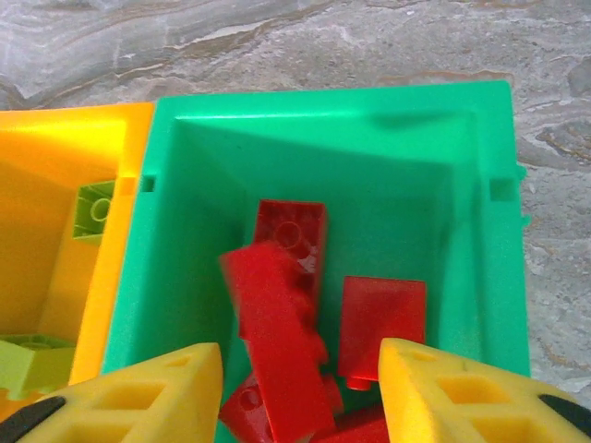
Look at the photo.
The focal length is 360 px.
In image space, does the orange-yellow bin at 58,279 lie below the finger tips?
no
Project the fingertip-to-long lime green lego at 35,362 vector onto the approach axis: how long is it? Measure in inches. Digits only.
2.2
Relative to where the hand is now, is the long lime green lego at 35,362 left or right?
left
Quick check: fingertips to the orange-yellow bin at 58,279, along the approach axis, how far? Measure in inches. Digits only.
4.3
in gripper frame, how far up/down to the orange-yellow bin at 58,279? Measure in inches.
down: 2.0
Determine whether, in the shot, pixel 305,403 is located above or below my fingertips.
below
